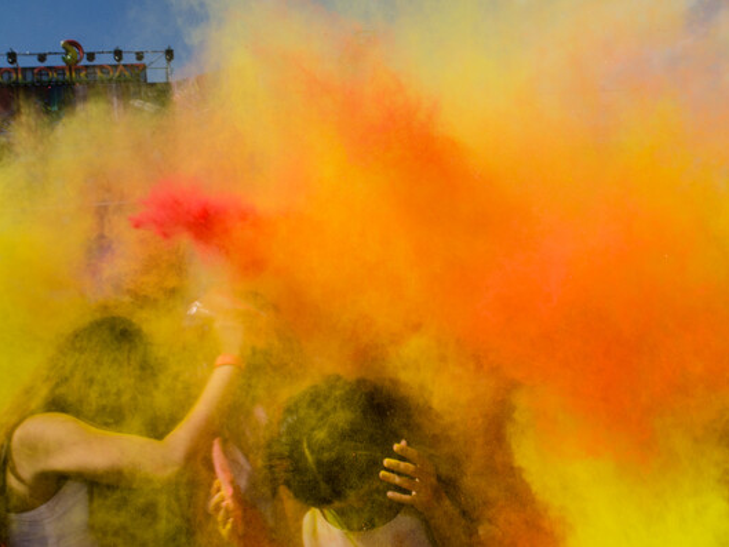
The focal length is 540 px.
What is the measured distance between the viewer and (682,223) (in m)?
1.81

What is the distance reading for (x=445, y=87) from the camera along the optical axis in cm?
203

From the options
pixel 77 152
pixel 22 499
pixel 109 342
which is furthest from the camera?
pixel 77 152

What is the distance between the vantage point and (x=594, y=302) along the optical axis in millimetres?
1774

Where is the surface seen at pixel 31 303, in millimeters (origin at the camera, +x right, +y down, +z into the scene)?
(-1391, 127, 2285)

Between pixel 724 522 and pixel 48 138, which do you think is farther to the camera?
pixel 48 138

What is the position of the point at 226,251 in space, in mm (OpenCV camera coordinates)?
(-536, -86, 2113)

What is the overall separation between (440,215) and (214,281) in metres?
0.92

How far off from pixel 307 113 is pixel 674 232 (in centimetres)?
138

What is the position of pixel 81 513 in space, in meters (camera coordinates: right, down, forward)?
(-0.91, 0.77, 1.76)

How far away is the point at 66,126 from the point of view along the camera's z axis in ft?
14.9

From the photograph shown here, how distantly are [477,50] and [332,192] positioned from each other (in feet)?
2.55

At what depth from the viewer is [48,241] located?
250cm

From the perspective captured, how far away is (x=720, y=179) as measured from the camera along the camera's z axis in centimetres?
183

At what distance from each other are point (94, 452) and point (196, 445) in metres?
0.31

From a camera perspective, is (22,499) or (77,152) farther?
(77,152)

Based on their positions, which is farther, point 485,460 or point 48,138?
point 48,138

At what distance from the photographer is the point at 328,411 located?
1821 mm

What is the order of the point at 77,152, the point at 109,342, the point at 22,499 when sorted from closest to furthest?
the point at 22,499 < the point at 109,342 < the point at 77,152

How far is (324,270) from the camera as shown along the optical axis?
2009 mm

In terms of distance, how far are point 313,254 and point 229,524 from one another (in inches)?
39.8

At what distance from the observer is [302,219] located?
203 centimetres

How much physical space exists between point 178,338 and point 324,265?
2.14 feet
